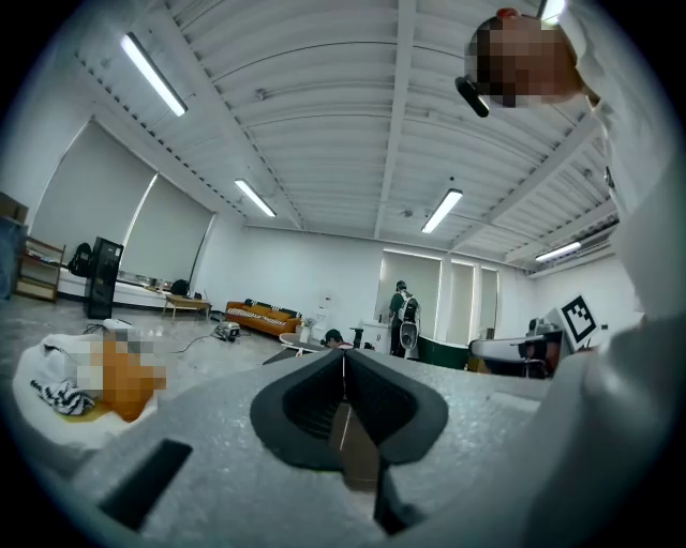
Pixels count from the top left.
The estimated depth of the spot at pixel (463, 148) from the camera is 1.319 meters.
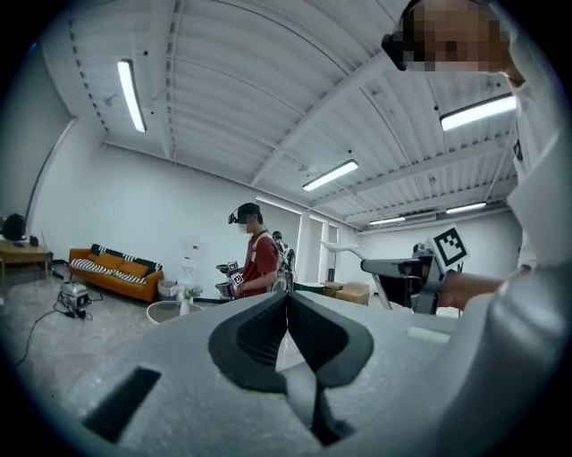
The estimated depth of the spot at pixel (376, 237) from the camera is 4.745 meters.
